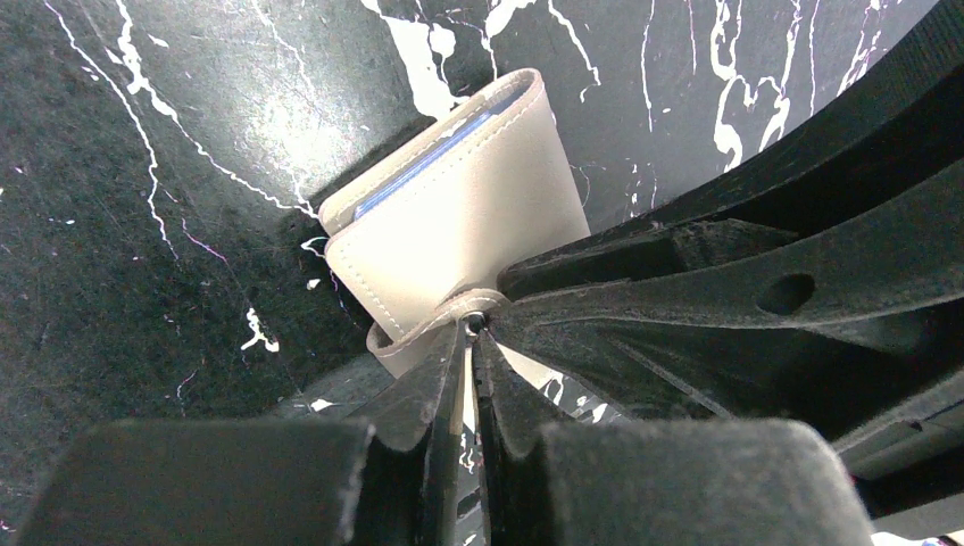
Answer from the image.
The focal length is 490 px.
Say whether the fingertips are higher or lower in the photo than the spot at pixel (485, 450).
higher

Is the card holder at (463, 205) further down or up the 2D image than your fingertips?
up

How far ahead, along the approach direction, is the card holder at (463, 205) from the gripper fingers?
approx. 1.9 cm

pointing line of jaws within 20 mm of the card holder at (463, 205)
no

